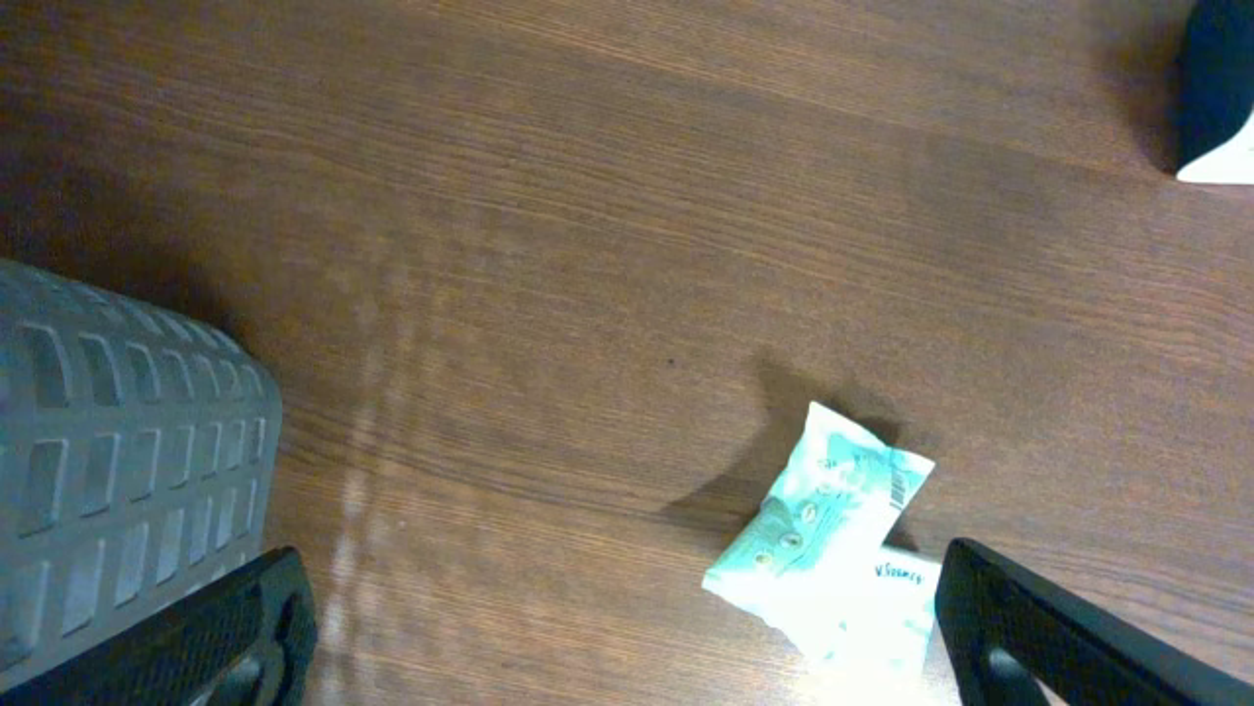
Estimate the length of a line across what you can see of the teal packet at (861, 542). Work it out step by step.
True size ≈ 12.4 cm
Edges: (798, 643), (915, 456)
Size in the image = √((915 − 798)² + (643 − 456)²) = 221 px
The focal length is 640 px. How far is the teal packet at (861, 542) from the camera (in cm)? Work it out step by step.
Distance from the camera = focal length × true size / size in the image = 640 × 12.4 / 221 = 35.9 cm
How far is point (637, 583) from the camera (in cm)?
37.1
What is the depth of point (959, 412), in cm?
38.8
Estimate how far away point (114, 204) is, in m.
0.367
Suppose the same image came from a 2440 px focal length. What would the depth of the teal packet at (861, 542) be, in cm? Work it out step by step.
Distance from the camera = focal length × true size / size in the image = 2440 × 12.4 / 221 = 136.9 cm
